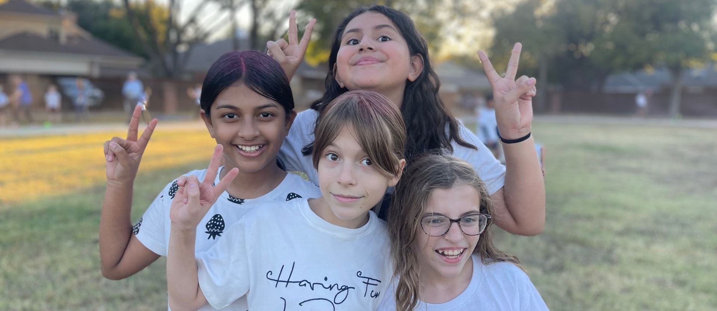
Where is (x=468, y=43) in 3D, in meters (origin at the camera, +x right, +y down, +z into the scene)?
(6.32, -6.45, 29.03)

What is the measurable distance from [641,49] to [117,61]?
30595 millimetres

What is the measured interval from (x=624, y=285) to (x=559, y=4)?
33.3m

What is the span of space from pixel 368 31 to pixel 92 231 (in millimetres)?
4000

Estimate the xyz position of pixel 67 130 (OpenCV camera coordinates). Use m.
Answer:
(-8.34, -0.72, 14.50)

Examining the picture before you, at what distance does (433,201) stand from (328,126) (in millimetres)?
465

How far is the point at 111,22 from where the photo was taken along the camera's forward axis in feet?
125

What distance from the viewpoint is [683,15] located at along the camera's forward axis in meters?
29.4

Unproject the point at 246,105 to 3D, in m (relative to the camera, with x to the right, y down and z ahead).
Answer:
(-0.39, -0.17, 1.76)

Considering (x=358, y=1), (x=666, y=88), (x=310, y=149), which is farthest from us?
(x=666, y=88)

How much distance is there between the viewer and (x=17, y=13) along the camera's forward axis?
27922 mm

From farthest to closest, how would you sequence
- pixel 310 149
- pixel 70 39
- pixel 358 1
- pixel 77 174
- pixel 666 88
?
pixel 666 88, pixel 70 39, pixel 358 1, pixel 77 174, pixel 310 149

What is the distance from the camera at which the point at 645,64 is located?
3108 centimetres

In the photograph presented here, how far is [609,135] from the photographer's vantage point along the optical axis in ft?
58.0

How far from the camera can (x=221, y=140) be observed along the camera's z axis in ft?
5.83

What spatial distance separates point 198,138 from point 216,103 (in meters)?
12.4

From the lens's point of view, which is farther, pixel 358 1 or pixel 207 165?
pixel 358 1

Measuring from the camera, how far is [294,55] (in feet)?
7.06

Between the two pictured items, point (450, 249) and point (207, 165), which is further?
point (207, 165)

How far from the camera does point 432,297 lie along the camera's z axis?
5.90 feet

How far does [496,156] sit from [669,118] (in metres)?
28.4

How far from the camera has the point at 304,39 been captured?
219 centimetres

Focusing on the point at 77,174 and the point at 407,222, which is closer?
the point at 407,222
